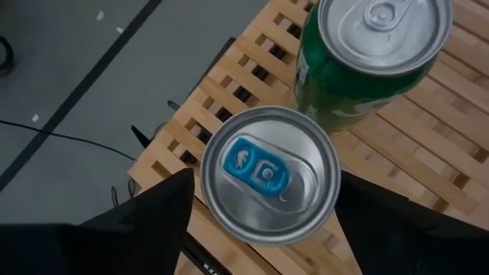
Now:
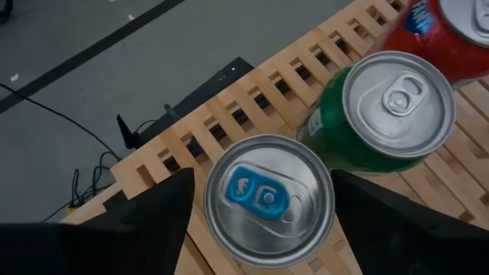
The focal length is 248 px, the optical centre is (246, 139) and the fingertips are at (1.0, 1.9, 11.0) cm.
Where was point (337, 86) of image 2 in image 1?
[313, 20]
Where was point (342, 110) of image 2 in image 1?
[324, 43]
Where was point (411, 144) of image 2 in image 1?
[408, 56]
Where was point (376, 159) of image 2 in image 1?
[373, 85]
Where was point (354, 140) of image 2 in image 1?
[344, 71]
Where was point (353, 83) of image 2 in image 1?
[329, 11]
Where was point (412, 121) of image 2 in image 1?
[402, 31]
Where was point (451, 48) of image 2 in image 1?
out of view
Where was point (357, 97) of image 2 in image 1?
[336, 24]
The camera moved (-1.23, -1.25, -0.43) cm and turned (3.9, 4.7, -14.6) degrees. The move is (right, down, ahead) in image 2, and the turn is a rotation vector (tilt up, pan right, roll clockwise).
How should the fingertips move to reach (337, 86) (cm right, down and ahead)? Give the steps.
In image 1: (313, 20)
Lens distortion: small
With the camera's turn undone = (313, 20) rotated by (-3.9, -4.7, 14.6) degrees = (314, 59)
Parallax in y = 59 - 86 = -27 px
Pixels from centre = 59 - 139 = -80 px
Depth = (focal length · move down - pixels from centre · move ahead) / parallax = (248 · (-1.25) - (-80) · (-0.43)) / (-27) = (-310 - 34.4) / (-27) = -344.4 / (-27) = 12.8 cm
Right of the camera = (x - centre x) · depth / focal length = (337 - 246) · 12.8 / 248 = 4.7 cm
Down from the camera = (y - centre y) · depth / focal length = (86 - 139) · 12.8 / 248 = -2.7 cm
Offset = (right, down, depth) - fingertips = (4.7, -2.7, 12.8) - (1.0, 1.9, 11.0) = (3.7, -4.6, 1.8) cm
Would the fingertips close on that exact spot? no
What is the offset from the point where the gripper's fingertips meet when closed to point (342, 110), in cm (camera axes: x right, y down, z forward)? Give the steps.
In image 1: (324, 43)
Lens distortion: small
With the camera's turn undone = (324, 43) rotated by (-3.9, -4.7, 14.6) degrees = (319, 83)
Parallax in y = 83 - 110 = -27 px
Pixels from centre = 83 - 139 = -56 px
Depth = (focal length · move down - pixels from centre · move ahead) / parallax = (248 · (-1.25) - (-56) · (-0.43)) / (-27) = (-310 - 24.08) / (-27) = -334.08 / (-27) = 12.4 cm
Right of the camera = (x - centre x) · depth / focal length = (342 - 246) · 12.4 / 248 = 4.8 cm
Down from the camera = (y - centre y) · depth / focal length = (110 - 139) · 12.4 / 248 = -1.5 cm
Offset = (right, down, depth) - fingertips = (4.8, -1.5, 12.4) - (1.0, 1.9, 11.0) = (3.8, -3.4, 1.4) cm
Would the fingertips close on that exact spot? no
